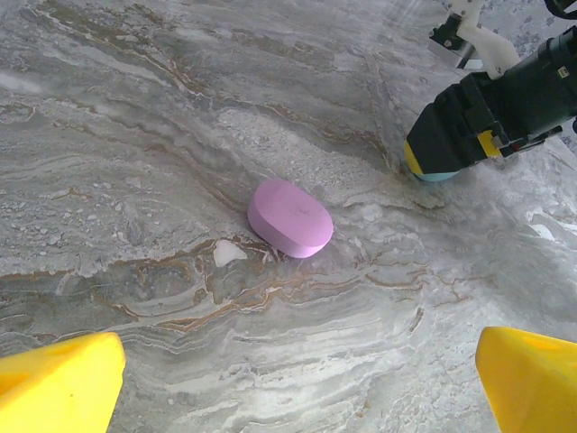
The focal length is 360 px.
**Question:** How far must I translate sideways so my jaws align with the pink oval case at (290, 217)? In centimetres, please.
**Answer:** Left by 0.4 centimeters

**Question:** What is the projected distance from the fingertips to the pink oval case at (290, 217) along the approach direction? In centimetres, please.
**Answer:** 13.9 centimeters

